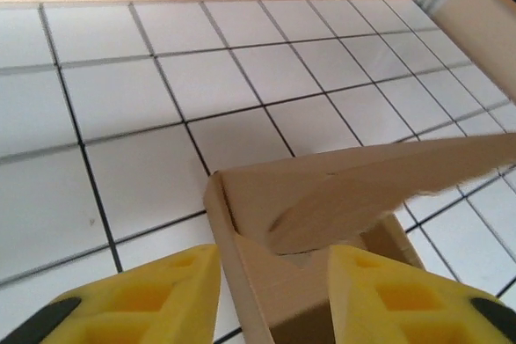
Across and up/down, how far is the box at (279, 291) from where the TCP is pointing?
Options: 0.7 cm to the right, 17.8 cm up | 0.7 cm to the right, 17.8 cm down

0.7 cm to the right, 17.8 cm down

Along the direction of approach, how far does the box at (279, 291) lie ahead of the tips?
Options: 6.8 cm | 13.6 cm

13.6 cm

